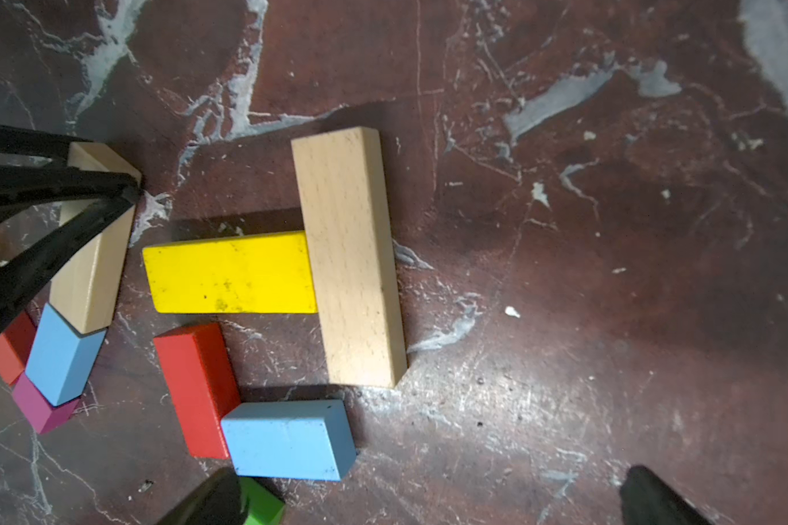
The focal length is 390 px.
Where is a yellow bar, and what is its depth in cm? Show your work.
Pixel: (248, 272)
Opposite edges: (226, 238), (232, 313)
Span in pixels = sqrt((232 - 226)**2 + (313 - 238)**2) = 75 px
True span ~ 3.0 cm
Depth = focal length * true span / span in pixels = 390 * 3.0 / 75 = 15.6 cm
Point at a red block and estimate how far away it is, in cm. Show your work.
Pixel: (191, 349)
Opposite edges: (173, 402), (235, 383)
Span in pixels = sqrt((235 - 173)**2 + (402 - 383)**2) = 65 px
True span ~ 3.2 cm
Depth = focal length * true span / span in pixels = 390 * 3.2 / 65 = 19.2 cm
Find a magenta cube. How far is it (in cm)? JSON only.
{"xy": [45, 418], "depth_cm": 23.7}
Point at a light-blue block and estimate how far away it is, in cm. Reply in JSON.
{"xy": [290, 439], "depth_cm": 17.1}
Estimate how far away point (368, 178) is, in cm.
13.5
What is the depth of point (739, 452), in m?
0.125
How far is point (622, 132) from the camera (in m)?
0.118
